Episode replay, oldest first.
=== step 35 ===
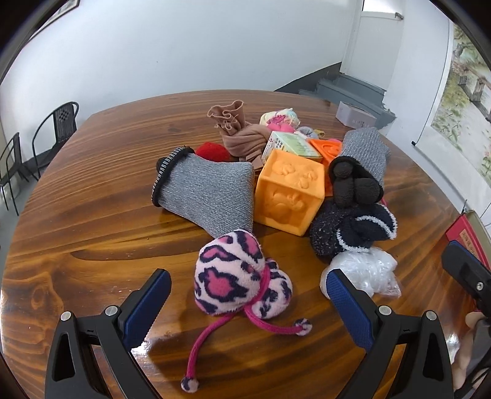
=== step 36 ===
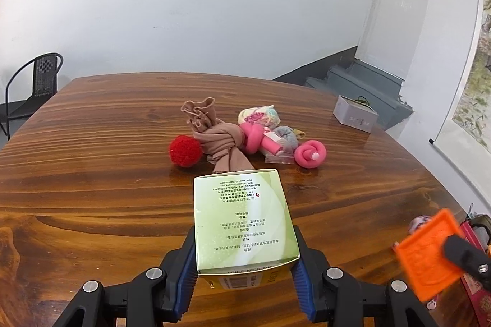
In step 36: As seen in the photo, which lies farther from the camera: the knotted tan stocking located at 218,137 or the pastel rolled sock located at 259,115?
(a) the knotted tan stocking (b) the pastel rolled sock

(b)

